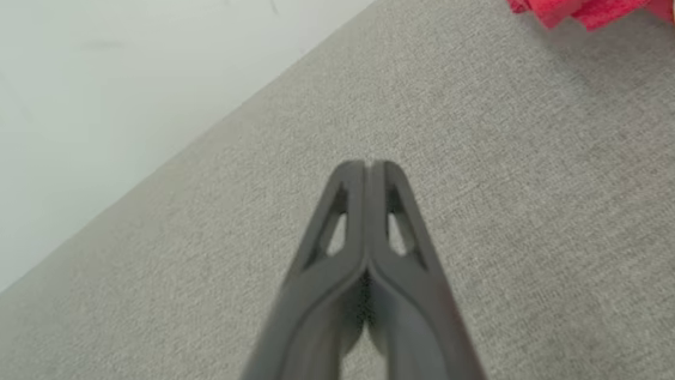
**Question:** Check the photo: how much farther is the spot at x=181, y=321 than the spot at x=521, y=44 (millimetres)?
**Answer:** 50

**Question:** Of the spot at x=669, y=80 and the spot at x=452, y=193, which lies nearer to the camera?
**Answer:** spot at x=669, y=80

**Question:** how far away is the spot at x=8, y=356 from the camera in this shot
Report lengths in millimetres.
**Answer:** 447

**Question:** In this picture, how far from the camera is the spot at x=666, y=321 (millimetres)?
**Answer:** 157

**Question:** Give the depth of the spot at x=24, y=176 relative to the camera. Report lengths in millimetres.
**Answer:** 710

